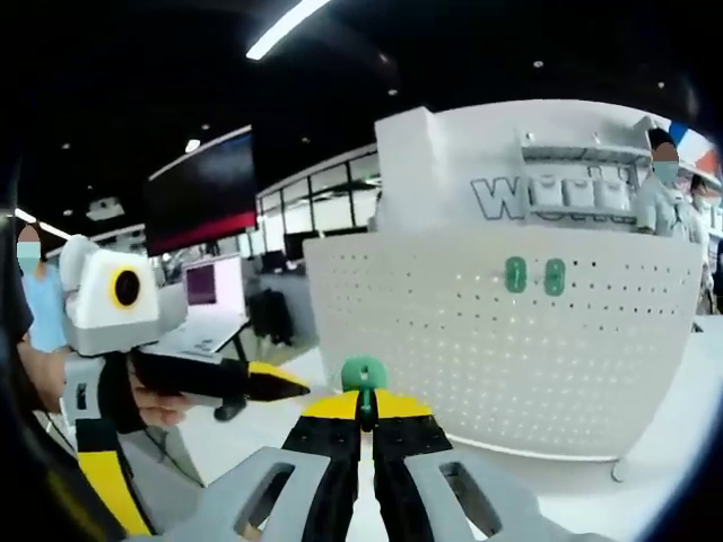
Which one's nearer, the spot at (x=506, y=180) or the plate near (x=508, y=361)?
Should be the plate near (x=508, y=361).
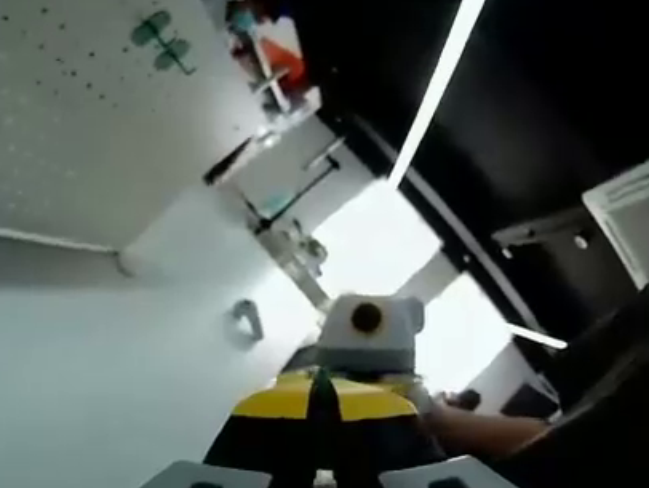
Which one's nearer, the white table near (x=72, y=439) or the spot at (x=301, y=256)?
Should be the white table near (x=72, y=439).
